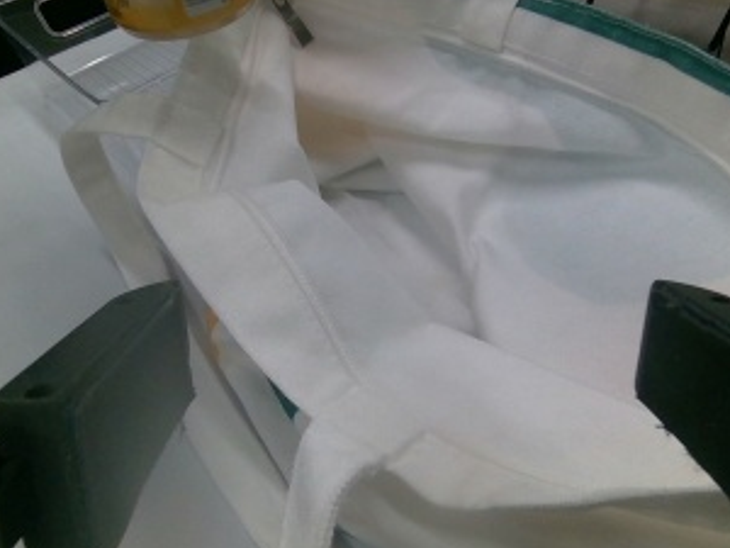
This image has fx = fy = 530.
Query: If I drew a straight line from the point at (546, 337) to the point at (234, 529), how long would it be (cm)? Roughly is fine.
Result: approx. 14 cm
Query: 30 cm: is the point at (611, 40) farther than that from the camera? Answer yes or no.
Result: no
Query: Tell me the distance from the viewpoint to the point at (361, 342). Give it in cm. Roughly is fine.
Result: approx. 18 cm
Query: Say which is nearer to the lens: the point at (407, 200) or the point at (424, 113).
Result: the point at (424, 113)
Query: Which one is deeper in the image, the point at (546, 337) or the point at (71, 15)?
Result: the point at (71, 15)
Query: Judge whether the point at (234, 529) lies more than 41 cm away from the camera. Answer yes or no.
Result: no
